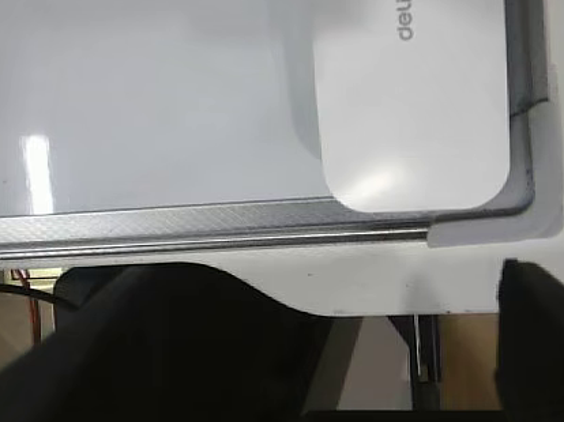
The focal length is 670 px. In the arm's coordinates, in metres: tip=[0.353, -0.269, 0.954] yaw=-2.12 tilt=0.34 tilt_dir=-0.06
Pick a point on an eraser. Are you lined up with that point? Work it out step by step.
Eraser: pixel (418, 41)
Where the gripper would land: (370, 204)
Error right in the picture: about 0.015 m
Error up in the picture: about 0.052 m
Picture right, in the arm's axes = (cos(yaw), sin(yaw)) = (cos(-2.12), sin(-2.12)) = (-0.522, -0.853)
Picture up, in the arm's axes = (-sin(yaw), cos(yaw)) = (0.853, -0.522)
Move = error right * picture right + error up * picture up = 0.015 * (-0.522, -0.853) + 0.052 * (0.853, -0.522) = (0.037, -0.040) m
New position = tip + move = (0.353, -0.269) + (0.037, -0.040) = (0.390, -0.309) m
Length of the move = sqrt(0.037^2 + (-0.040)^2) = 0.054 m
Lined up (within 0.02 m)? 0.054 >= 0.02, so no
